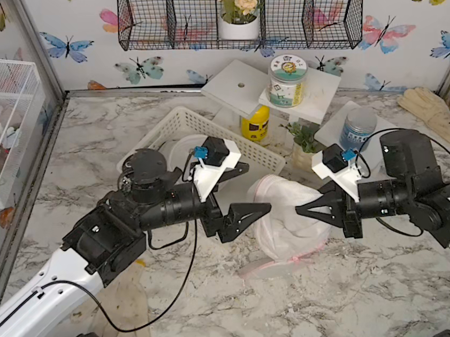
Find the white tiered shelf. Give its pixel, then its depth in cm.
(241, 88), 103.3 cm
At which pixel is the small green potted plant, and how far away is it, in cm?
(304, 134), 100.9 cm
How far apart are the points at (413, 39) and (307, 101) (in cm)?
44.6
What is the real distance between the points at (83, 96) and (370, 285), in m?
0.96
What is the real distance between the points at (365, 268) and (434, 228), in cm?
40.6
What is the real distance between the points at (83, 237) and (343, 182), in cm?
37.6
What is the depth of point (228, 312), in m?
0.84
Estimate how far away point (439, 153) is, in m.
1.10
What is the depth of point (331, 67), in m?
1.23
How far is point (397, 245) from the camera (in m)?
0.93
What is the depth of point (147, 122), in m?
1.17
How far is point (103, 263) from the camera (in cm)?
48.5
